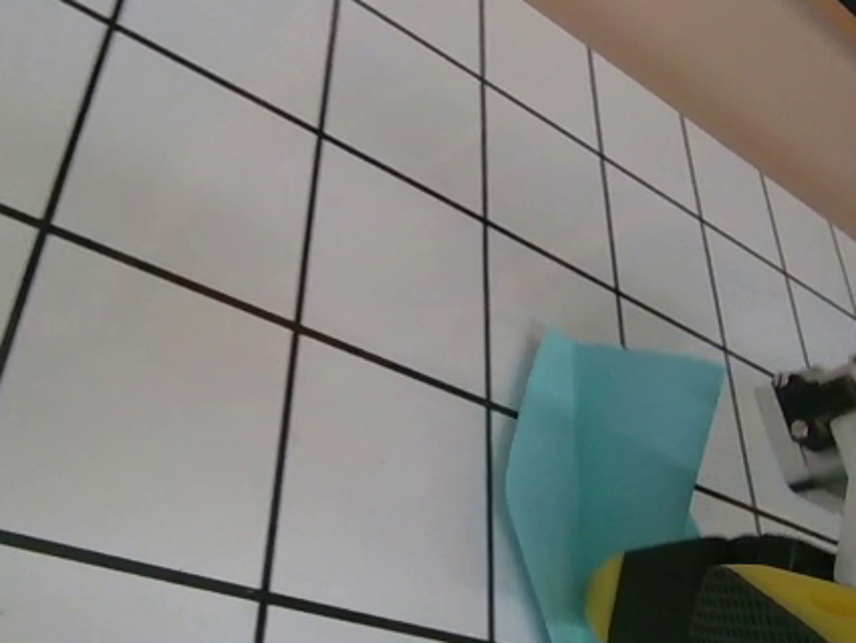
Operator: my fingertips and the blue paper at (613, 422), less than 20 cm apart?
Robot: no
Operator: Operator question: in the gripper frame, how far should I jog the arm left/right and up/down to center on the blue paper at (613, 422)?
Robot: right: 13.4 cm; down: 13.4 cm
